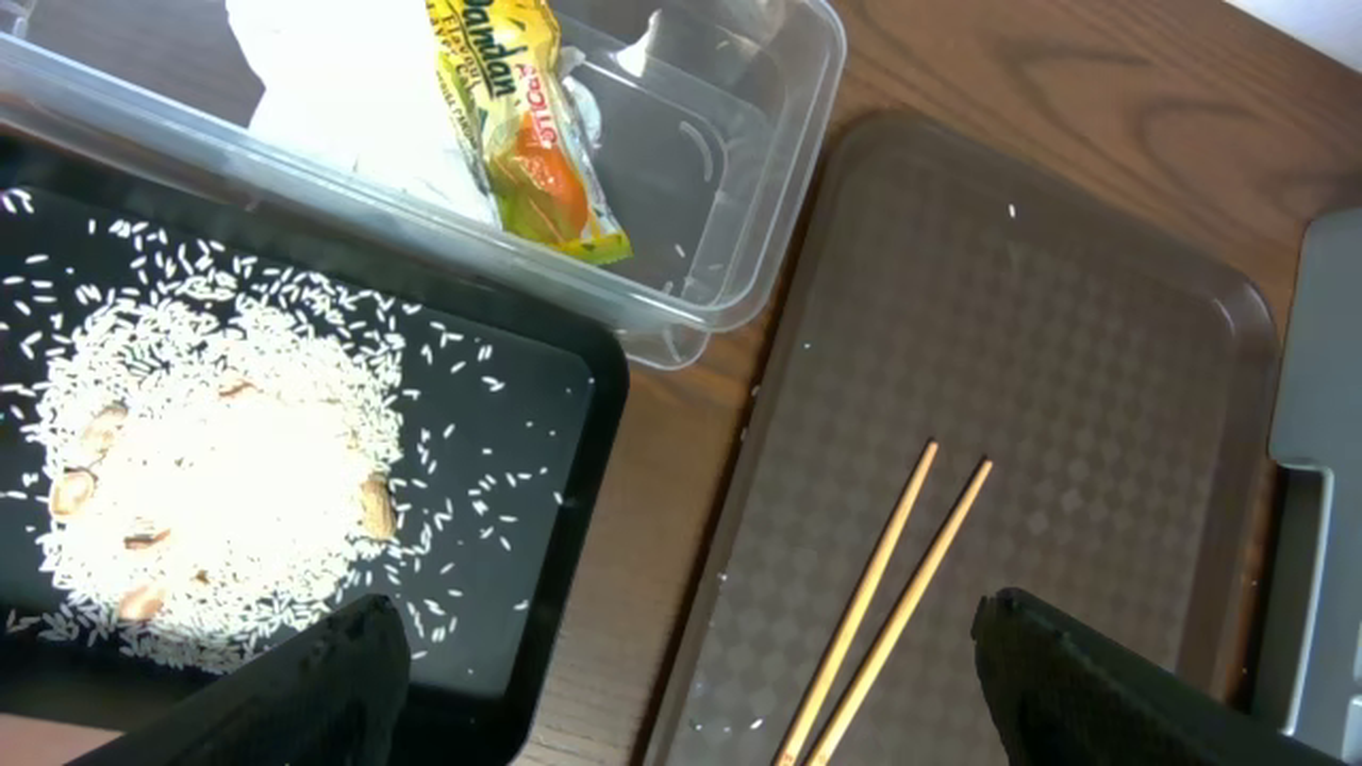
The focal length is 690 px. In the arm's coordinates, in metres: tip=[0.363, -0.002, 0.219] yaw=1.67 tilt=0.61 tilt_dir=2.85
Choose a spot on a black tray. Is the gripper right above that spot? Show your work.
Black tray: pixel (73, 684)
Where the gripper would land: (554, 505)
Gap right in the picture ≈ -0.179 m
Gap up in the picture ≈ -0.067 m
Picture right, in the arm's axes = (cos(yaw), sin(yaw)) = (cos(1.67), sin(1.67)) = (-0.099, 0.995)
Picture up, in the arm's axes = (-sin(yaw), cos(yaw)) = (-0.995, -0.099)
Move = gap right × picture right + gap up × picture up = -0.179 × (-0.099, 0.995) + (-0.067) × (-0.995, -0.099) = (0.084, -0.171) m
Goal = tip + move = (0.363, -0.002) + (0.084, -0.171) = (0.447, -0.173) m
Length of the move = √(0.084² + (-0.171)²) = 0.191 m
Lined up (within 0.02 m)? 0.191 ≥ 0.02, so no
